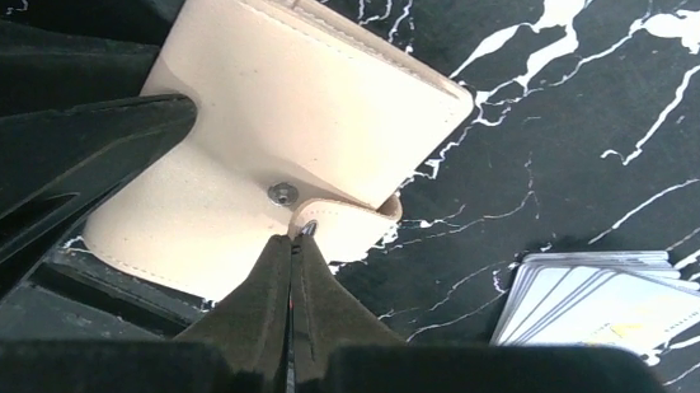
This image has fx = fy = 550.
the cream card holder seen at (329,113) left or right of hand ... Right.
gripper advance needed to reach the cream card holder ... 2cm.
